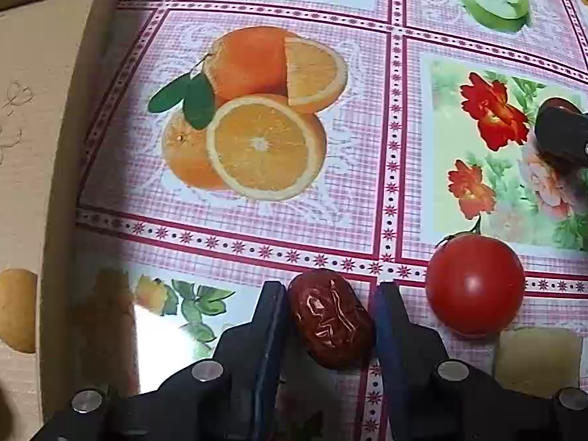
Input: Which horizontal direction in the camera image points from the wrinkled red date toward the red tomato at x=475, y=276: left or right?
Output: right
Input: Trading the positions of the wrinkled red date and the red tomato at x=475, y=276, which of them, the red tomato at x=475, y=276 or the wrinkled red date, moves to the left?
Output: the red tomato
